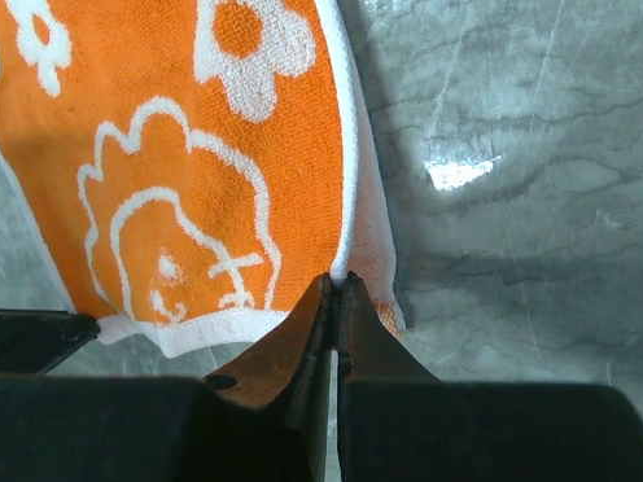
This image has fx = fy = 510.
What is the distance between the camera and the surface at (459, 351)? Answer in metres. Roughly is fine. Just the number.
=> 0.16
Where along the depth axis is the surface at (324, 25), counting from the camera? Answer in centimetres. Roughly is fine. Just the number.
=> 14
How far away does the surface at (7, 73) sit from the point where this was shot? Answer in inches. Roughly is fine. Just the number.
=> 11
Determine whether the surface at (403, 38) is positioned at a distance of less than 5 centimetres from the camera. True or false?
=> false
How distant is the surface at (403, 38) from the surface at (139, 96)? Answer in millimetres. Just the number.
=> 118
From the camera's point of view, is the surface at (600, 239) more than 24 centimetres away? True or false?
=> false
